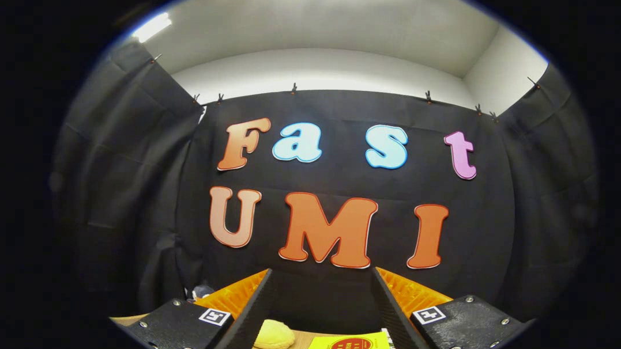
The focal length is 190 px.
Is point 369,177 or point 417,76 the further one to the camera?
point 417,76

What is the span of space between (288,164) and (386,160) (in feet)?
1.442

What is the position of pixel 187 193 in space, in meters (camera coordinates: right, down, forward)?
(-0.739, 0.105, 0.955)

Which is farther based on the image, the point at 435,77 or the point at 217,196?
the point at 435,77

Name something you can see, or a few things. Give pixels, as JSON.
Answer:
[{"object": "yellow book", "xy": [348, 348]}]

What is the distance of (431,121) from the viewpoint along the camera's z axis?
0.795 metres

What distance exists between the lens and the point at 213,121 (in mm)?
1160

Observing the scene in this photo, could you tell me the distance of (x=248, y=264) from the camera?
2.389ft

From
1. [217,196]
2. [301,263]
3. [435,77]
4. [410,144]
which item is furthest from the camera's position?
[435,77]

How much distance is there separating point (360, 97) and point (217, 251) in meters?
1.197

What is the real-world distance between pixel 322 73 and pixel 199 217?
143.9cm

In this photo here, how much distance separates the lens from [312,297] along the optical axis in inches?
23.99

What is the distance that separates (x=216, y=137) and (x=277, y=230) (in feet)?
2.579

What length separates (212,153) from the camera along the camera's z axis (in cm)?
104.4

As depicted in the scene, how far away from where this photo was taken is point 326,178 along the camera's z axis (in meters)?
0.801

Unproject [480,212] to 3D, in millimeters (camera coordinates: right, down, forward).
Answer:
(755, 169, 577)

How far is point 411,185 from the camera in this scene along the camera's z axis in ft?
2.314

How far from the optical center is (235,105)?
117.5 centimetres
